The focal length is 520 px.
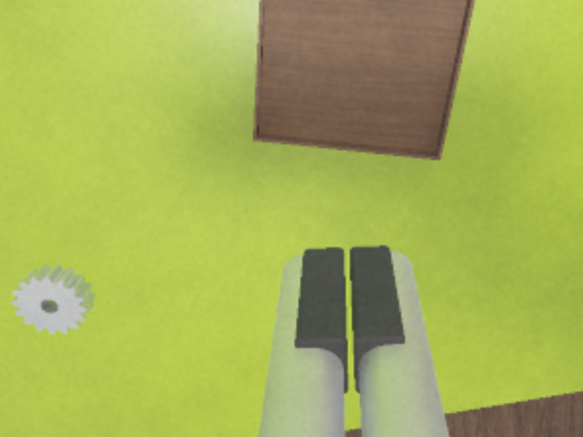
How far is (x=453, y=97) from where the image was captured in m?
0.309

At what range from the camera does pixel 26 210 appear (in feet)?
1.241

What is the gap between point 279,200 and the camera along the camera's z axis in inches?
14.31

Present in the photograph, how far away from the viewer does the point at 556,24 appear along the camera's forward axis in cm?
29.6

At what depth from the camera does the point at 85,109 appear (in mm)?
342

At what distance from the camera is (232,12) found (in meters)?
0.308
